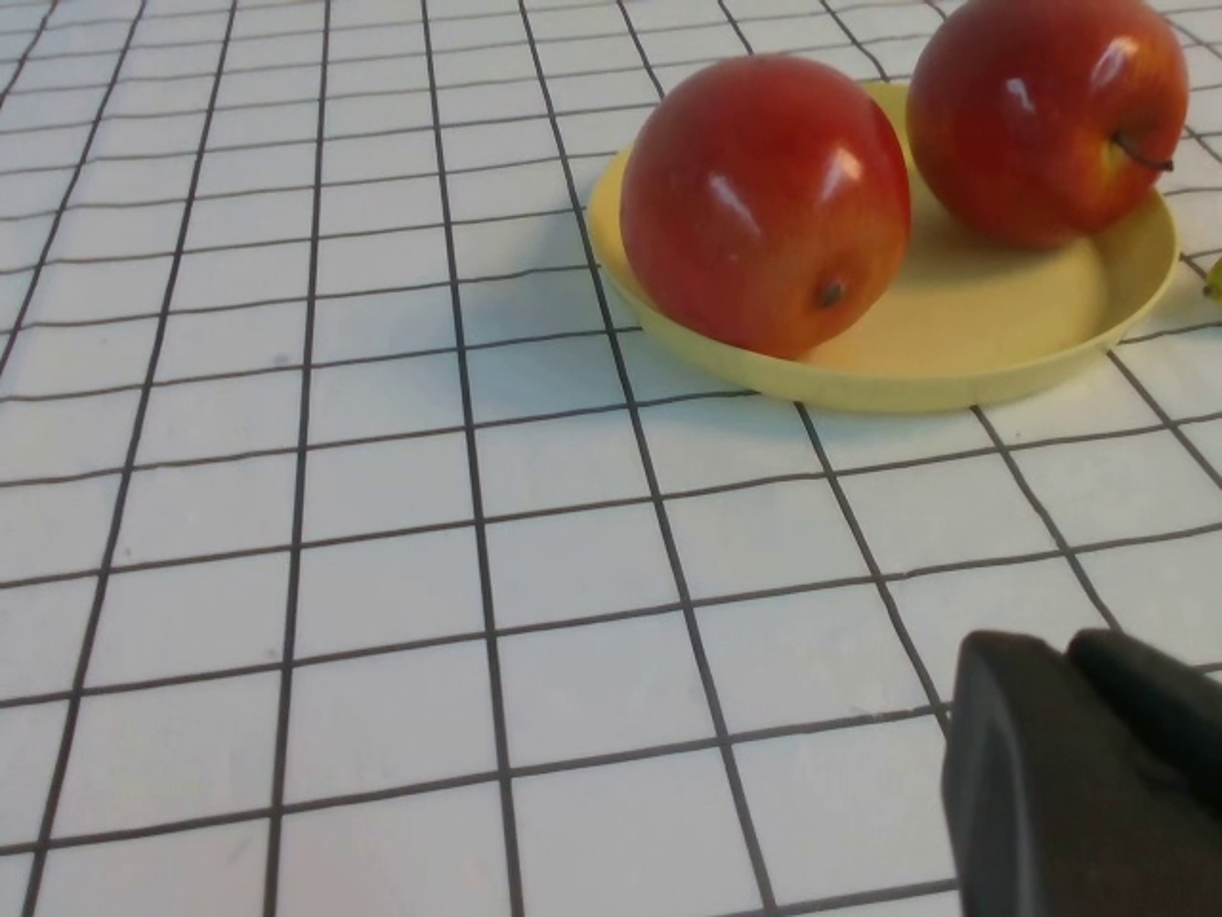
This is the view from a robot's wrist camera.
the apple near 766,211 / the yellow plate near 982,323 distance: 93 millimetres
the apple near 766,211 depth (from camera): 287 millimetres
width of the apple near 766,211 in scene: 78 millimetres
